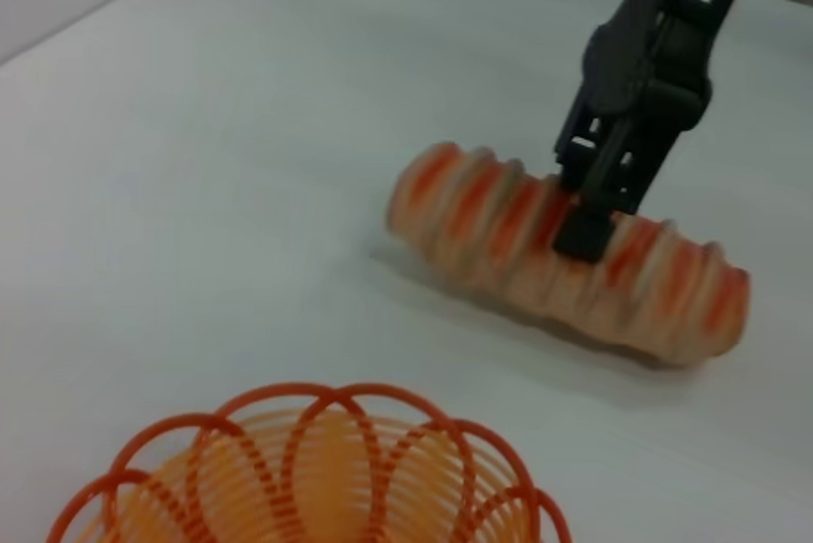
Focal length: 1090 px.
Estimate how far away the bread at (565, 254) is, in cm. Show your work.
Physical size ≈ 13.4 cm
Endpoints: (397, 187), (744, 326)
Size in the image = √((744 − 397)² + (326 − 187)²) = 374 px
Distance = focal length × physical size / size in the image = 1090 × 13.4 / 374 = 39.1 cm
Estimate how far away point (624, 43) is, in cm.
36.0
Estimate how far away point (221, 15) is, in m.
0.61
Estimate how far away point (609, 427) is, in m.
0.38
